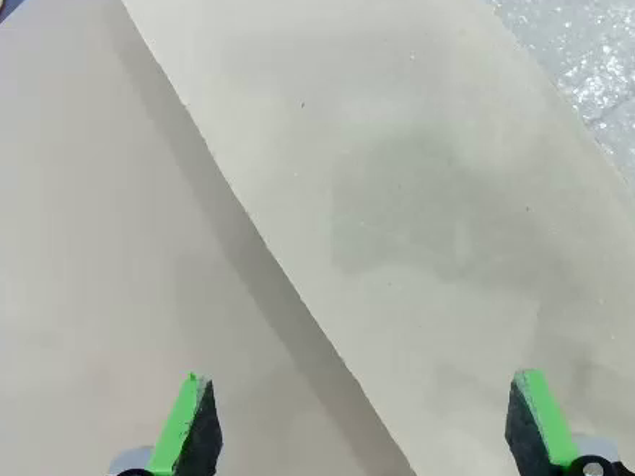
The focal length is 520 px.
The z-distance from the camera to point [521, 52] is 13 centimetres.
Point [104, 22] and point [225, 375] sit about 22 centimetres from each other.
Along the camera's viewing axis, point [524, 289] is 15 centimetres out.
Compared with point [482, 117], point [104, 22] is farther from the lens by 14 centimetres.
The estimated depth of point [225, 375] from the camera is 25 centimetres.
Point [355, 202] is at a depth of 18 centimetres.
Point [562, 7] sits 22 centimetres from the camera.
